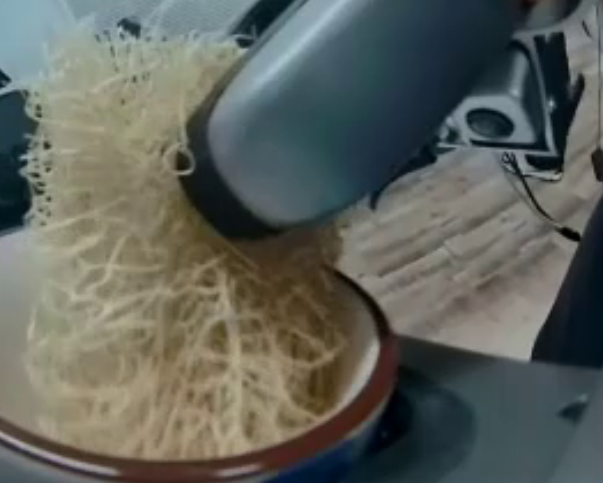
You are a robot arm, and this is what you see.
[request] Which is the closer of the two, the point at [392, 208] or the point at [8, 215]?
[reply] The point at [8, 215], I think.
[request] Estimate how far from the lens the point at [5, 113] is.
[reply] Around 1.12 meters.
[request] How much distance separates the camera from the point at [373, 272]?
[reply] 1.62 meters or so.
